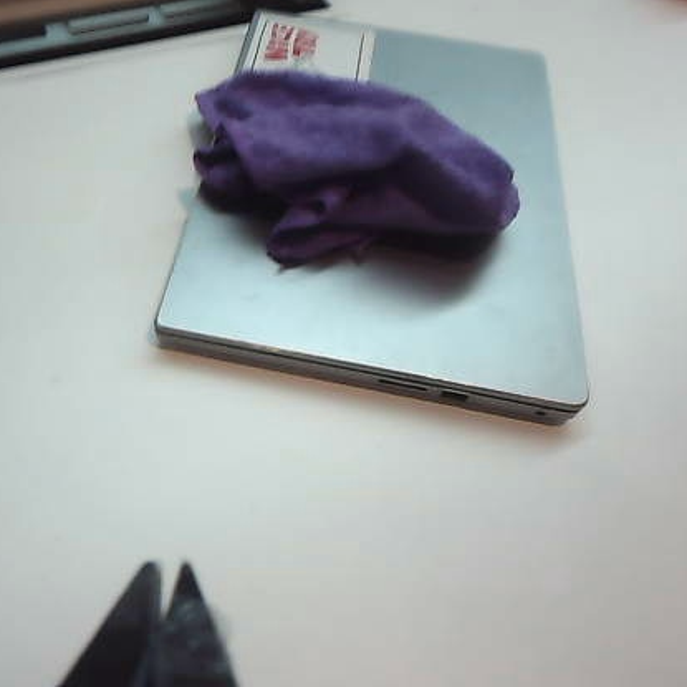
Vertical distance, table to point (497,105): 0.02 metres.
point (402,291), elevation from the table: 0.02 metres.
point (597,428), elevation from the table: 0.00 metres.
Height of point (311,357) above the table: 0.02 metres.
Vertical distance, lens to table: 0.34 metres.
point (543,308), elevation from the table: 0.02 metres.
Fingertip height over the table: 0.24 metres.
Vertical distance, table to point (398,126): 0.09 metres.
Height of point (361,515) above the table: 0.00 metres.
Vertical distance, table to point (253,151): 0.07 metres.
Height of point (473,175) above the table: 0.08 metres.
